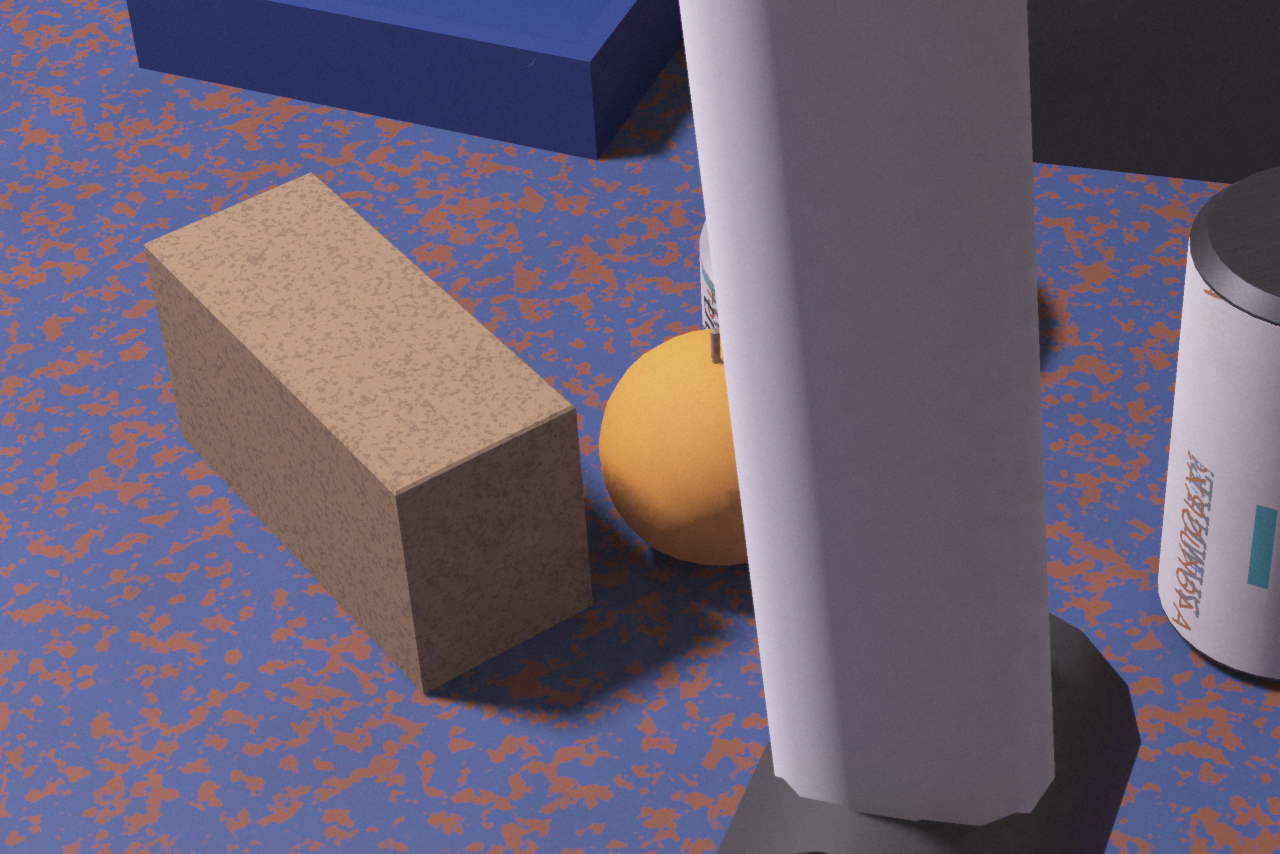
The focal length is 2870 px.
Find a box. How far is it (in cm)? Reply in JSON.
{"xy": [374, 428], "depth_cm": 72.2}
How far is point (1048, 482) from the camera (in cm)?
80.0
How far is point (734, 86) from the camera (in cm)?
44.5
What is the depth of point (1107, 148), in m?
0.906
